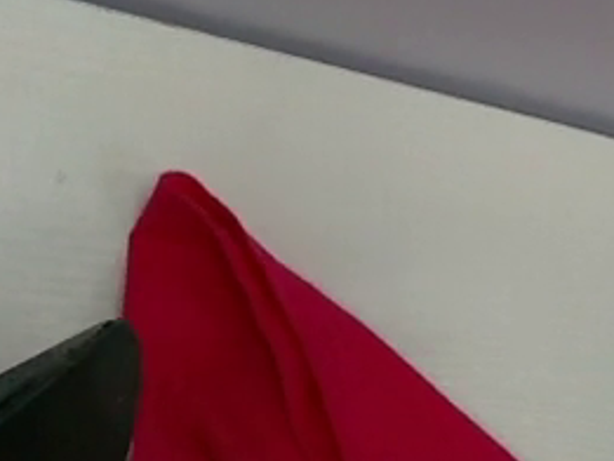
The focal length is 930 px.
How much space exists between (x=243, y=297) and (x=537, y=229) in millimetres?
113

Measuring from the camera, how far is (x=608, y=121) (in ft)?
1.173

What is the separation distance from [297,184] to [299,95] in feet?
0.097

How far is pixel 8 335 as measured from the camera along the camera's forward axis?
0.265 meters

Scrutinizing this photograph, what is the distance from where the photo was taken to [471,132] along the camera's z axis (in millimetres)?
325

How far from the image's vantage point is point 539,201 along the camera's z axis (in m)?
0.332

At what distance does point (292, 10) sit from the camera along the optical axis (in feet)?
1.005

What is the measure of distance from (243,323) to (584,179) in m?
0.142

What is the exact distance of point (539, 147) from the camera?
33.4 cm

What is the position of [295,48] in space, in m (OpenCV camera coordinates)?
(-0.003, -0.063, 0.325)

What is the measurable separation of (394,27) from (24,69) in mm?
117

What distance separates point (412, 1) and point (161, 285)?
0.120 metres

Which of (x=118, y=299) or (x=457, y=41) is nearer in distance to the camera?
(x=118, y=299)

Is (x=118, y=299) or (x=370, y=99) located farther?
(x=370, y=99)

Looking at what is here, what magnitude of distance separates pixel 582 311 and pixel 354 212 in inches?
3.80

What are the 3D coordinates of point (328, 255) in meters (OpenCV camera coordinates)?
(0.008, 0.008, 0.301)

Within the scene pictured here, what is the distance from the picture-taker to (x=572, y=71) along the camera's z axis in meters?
0.328

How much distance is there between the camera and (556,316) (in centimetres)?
32.8

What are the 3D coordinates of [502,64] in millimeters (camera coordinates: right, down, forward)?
(70, -60, 327)

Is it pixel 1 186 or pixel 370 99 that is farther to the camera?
pixel 370 99

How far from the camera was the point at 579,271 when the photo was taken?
33.4cm
